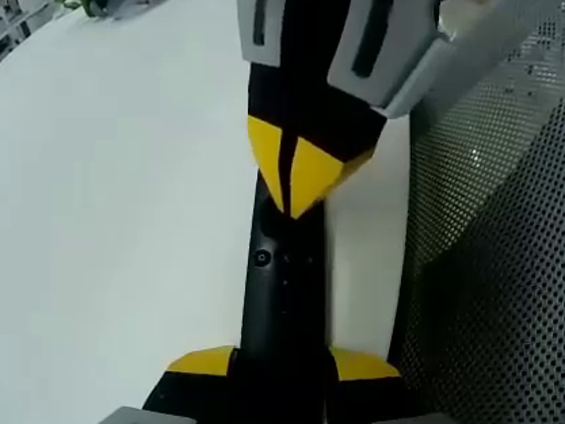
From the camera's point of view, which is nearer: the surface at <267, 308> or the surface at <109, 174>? The surface at <267, 308>.
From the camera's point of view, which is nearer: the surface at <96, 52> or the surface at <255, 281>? The surface at <255, 281>.
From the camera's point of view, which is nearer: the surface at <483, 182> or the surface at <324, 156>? The surface at <324, 156>.
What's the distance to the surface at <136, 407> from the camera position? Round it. 11 centimetres.
